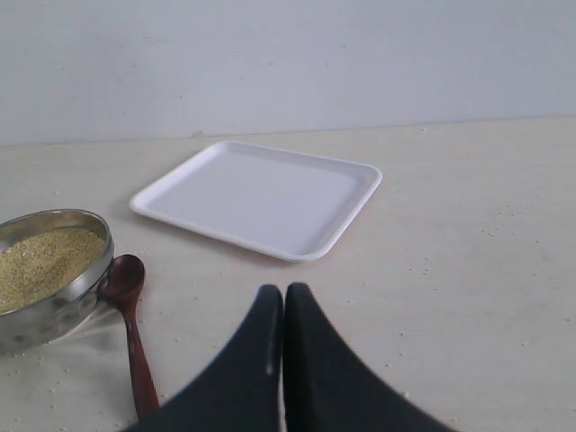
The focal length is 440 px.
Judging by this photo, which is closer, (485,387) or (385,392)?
(385,392)

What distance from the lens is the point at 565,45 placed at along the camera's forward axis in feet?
1.893

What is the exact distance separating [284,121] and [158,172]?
0.664 ft

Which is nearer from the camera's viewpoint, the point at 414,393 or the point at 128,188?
the point at 414,393

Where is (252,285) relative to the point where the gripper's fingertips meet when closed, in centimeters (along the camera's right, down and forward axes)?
(-3.0, 4.9, 28.5)

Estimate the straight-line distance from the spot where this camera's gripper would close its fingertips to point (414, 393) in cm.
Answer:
22.5

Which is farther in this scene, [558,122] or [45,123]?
[45,123]

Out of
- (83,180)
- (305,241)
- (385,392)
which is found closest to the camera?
(385,392)

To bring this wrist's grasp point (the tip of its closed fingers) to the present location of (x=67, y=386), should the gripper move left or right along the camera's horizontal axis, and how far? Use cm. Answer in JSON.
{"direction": "left", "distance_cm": 16.2}

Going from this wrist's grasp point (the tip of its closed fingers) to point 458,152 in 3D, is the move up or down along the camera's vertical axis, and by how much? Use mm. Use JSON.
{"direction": "up", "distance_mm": 90}

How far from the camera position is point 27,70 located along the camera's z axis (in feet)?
2.194

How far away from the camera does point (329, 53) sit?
0.613 meters

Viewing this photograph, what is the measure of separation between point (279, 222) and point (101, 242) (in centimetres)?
17.8

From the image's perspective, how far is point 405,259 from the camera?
1.361 feet

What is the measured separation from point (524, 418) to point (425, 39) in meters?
0.468

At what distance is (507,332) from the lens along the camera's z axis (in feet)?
1.103

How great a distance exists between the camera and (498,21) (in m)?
0.569

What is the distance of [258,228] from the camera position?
0.475m

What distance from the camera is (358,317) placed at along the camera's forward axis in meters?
0.362

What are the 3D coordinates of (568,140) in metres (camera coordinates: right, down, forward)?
(0.363, -0.072, 0.576)

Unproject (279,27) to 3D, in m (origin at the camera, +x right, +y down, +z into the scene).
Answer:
(-0.009, -0.228, 0.599)

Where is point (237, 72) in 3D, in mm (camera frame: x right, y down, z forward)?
(-71, -180, 641)

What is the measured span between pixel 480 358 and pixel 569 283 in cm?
11.7

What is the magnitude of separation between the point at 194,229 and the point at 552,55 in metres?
0.510

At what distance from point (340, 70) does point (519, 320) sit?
1.331 feet

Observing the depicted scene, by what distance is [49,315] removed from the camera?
0.332m

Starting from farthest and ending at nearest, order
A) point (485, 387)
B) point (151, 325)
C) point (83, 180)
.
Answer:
point (83, 180), point (151, 325), point (485, 387)
